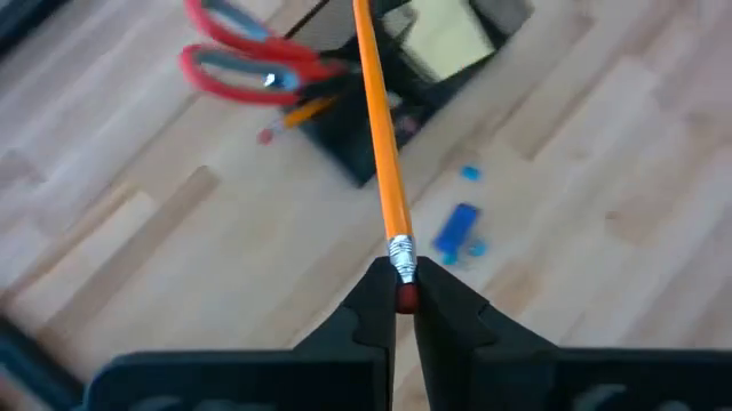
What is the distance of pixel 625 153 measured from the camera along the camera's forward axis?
36.0 cm

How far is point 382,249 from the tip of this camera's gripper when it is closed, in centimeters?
23.2

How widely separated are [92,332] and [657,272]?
1.720 ft

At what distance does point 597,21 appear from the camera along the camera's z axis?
1.198 feet

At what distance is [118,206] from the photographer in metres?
0.325

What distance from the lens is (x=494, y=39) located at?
356 millimetres

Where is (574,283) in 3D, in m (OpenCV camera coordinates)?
(0.196, 0.071, 0.350)

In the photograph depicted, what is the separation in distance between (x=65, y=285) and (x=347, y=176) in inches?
10.37

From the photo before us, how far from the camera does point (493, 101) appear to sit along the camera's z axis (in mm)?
354

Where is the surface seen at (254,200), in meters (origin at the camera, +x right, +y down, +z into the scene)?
(-0.103, -0.008, 0.334)

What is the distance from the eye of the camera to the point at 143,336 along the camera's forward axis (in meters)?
0.321

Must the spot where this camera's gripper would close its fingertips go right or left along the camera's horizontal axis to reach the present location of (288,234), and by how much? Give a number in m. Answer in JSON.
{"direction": "left", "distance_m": 0.083}

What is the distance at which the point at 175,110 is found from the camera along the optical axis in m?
0.332

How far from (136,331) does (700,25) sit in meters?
0.616

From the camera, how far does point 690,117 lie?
0.367 m

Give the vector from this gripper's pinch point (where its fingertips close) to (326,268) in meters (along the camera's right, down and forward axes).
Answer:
(-0.049, 0.035, 0.226)

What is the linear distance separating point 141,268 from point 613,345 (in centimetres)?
44.2

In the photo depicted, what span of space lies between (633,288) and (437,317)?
374 mm

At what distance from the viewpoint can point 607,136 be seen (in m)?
0.360

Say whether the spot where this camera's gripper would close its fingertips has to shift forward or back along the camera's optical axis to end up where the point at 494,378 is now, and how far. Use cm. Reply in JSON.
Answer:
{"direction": "back", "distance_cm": 6.1}

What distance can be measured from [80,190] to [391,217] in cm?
34.0

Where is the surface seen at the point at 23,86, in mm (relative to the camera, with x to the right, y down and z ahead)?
(-304, -108, 322)
